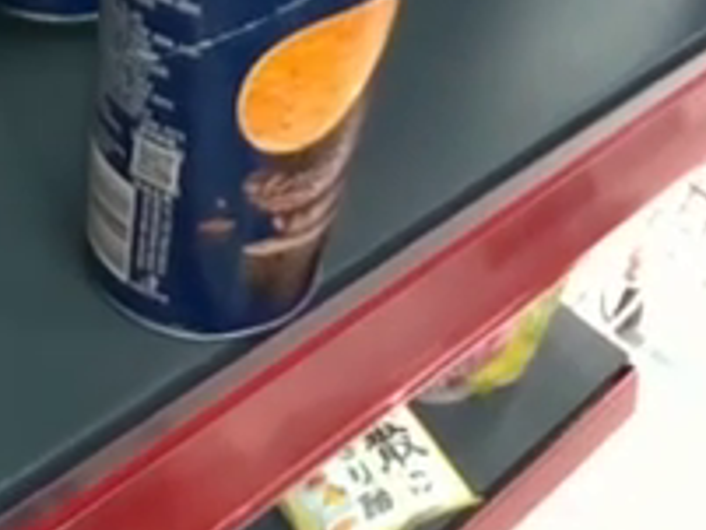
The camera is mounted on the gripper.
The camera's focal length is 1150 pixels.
<question>depth from camera for the spot at pixel column 395, row 254
Give it in centimeters.</question>
<answer>About 33.7 centimetres</answer>
<question>depth from camera for the spot at pixel column 549, row 163
Give it in centimeters.</question>
<answer>About 38.1 centimetres</answer>
<question>depth from camera for the spot at pixel column 314, row 303
Give it in centimeters.</question>
<answer>About 31.5 centimetres</answer>
<question>depth from camera for the spot at pixel column 381, row 229
Give it in centimeters.</question>
<answer>About 34.1 centimetres</answer>
<question>depth from camera for the spot at pixel column 57, row 268
Give it in centimeters.</question>
<answer>About 30.7 centimetres</answer>
<question>depth from camera for the spot at pixel column 405, row 201
Give it in centimeters.</question>
<answer>About 35.2 centimetres</answer>
